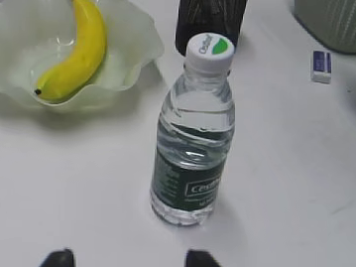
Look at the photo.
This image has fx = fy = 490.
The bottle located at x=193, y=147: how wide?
56mm.
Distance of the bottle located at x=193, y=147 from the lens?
363mm.
